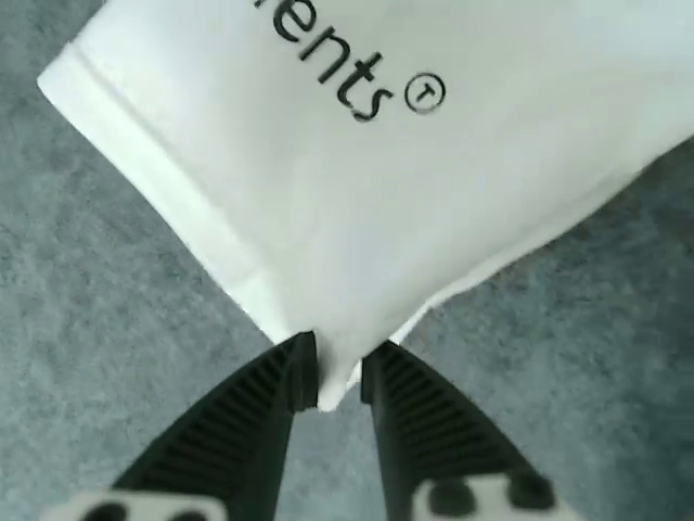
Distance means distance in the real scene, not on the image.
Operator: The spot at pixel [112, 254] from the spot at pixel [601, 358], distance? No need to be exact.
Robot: 18 centimeters
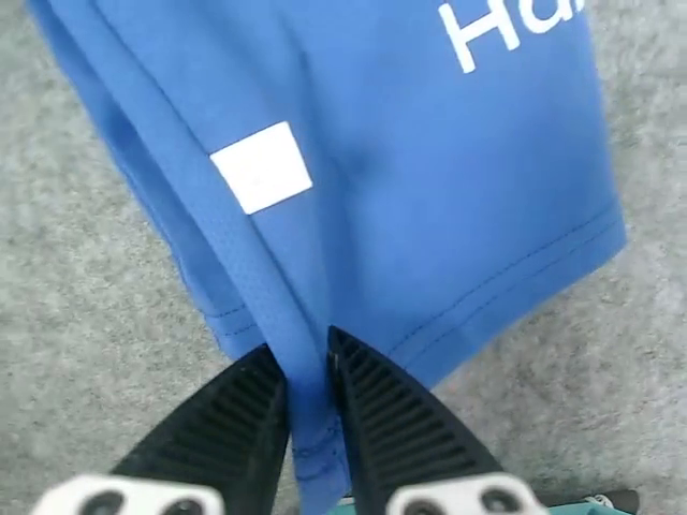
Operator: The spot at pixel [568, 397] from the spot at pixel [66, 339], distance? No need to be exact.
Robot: 21 centimeters
